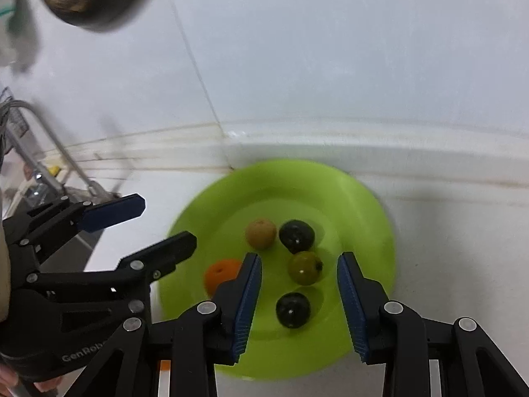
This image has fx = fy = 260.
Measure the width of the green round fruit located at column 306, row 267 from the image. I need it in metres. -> 0.027 m
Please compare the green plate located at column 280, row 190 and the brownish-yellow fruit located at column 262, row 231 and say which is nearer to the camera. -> the brownish-yellow fruit
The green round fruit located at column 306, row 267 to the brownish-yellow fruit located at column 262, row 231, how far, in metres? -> 0.056 m
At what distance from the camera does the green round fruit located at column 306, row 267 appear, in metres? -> 0.189 m
